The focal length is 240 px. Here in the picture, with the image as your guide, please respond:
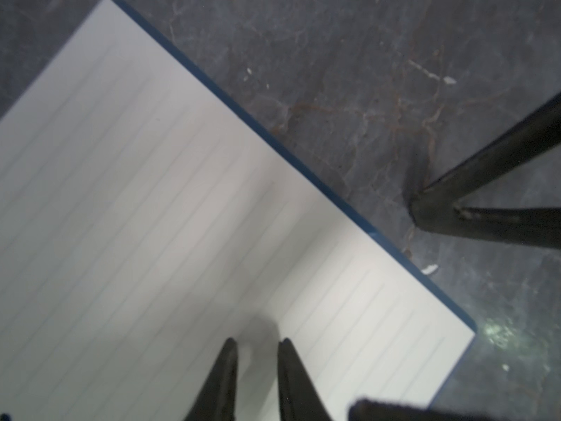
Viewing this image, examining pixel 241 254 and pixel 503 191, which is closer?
pixel 241 254

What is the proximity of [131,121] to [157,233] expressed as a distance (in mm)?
44

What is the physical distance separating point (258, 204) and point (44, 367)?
0.341ft

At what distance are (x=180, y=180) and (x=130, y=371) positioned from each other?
7.5 cm

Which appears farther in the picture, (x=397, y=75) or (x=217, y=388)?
(x=397, y=75)

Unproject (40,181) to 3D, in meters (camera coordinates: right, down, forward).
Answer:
(-0.096, -0.011, 0.085)

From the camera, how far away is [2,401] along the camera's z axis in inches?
3.19

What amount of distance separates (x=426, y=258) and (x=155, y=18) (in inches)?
6.03

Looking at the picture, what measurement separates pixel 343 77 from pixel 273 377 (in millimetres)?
126

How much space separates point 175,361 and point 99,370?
30 mm

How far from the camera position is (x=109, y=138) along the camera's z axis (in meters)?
0.09

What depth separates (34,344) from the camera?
0.272 feet

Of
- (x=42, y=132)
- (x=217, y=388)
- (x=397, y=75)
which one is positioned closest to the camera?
(x=217, y=388)

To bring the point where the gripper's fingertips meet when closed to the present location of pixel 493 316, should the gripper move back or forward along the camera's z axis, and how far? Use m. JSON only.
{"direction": "forward", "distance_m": 0.025}

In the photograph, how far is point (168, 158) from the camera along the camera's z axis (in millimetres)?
94

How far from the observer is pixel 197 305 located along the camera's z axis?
0.10 meters

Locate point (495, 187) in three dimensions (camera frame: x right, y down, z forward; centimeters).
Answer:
(10.0, -1.0, 12.0)

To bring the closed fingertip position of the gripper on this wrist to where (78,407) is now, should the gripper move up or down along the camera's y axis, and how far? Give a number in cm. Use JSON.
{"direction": "down", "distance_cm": 2.2}

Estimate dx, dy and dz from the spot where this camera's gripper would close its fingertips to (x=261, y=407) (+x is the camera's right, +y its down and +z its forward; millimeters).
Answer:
(0, 27, 5)

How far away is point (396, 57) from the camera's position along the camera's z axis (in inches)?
4.45

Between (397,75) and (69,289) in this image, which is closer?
(69,289)

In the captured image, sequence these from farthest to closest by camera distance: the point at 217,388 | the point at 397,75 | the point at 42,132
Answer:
the point at 397,75 → the point at 42,132 → the point at 217,388

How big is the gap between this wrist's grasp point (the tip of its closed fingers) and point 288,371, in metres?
0.02

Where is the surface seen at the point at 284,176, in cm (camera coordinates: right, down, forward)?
(0.1, -1.4, 10.3)

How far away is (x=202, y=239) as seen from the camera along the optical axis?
0.315 feet

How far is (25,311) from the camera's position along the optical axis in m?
0.08

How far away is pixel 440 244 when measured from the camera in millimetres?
115
